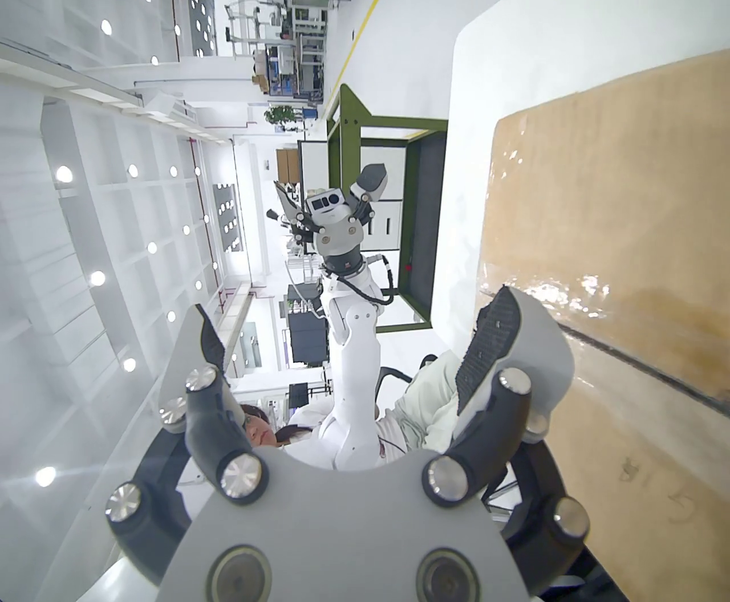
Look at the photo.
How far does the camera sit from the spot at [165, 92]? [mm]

4405 mm

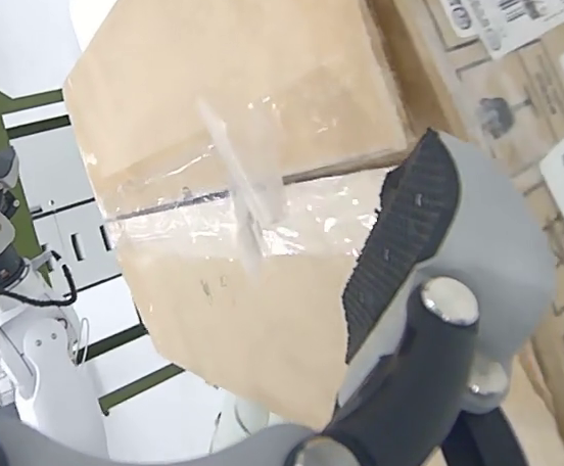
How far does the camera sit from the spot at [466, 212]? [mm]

86 mm

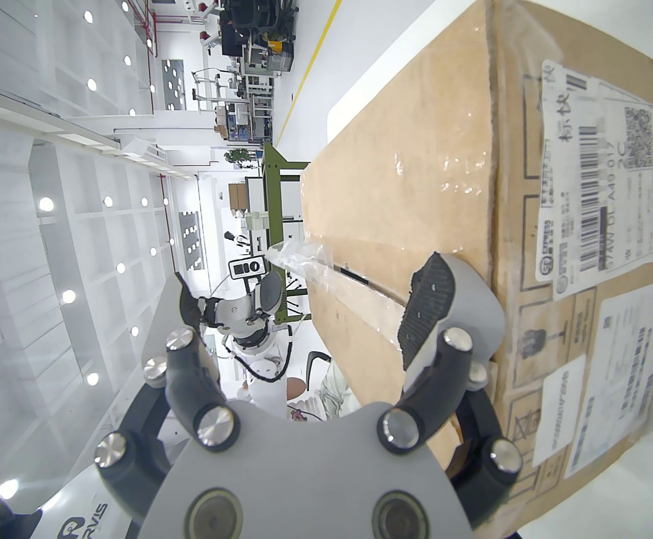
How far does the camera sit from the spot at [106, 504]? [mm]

276 mm

